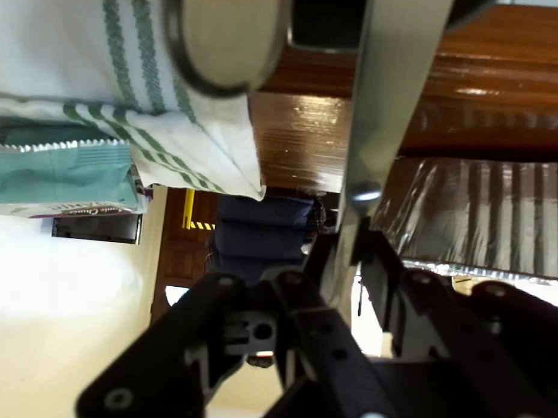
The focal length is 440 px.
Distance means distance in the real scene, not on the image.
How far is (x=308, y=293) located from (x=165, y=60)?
11.6 centimetres

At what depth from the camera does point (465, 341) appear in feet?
0.30

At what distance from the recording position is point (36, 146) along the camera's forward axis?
0.662 ft

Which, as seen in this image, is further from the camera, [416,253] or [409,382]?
[416,253]

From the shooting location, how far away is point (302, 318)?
10.3cm

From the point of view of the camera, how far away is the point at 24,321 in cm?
315.1

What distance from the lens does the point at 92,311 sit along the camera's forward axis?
3985mm

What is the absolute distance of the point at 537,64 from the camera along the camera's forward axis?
173mm

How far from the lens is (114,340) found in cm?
438.8

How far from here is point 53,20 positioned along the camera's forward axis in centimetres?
17.0

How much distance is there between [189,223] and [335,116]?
18.048 feet

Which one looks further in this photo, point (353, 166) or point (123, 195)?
point (123, 195)

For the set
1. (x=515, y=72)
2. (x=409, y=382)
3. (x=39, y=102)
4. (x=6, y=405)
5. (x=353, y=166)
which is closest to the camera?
(x=409, y=382)

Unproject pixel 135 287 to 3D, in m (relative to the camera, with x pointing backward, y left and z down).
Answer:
(-4.839, 1.598, 0.879)

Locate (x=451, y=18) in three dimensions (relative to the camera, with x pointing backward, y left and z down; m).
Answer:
(-0.122, -0.047, -0.052)

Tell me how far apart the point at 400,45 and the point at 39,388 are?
3964mm

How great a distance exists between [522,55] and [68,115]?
19.4cm

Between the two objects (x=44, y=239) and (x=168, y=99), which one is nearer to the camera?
(x=168, y=99)

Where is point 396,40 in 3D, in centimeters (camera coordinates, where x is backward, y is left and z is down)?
(-10.5, -2.7, -4.0)

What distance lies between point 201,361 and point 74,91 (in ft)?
0.49

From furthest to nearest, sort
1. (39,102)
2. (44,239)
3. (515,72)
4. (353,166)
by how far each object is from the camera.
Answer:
(44,239), (39,102), (515,72), (353,166)

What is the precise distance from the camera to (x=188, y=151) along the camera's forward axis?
0.25 m
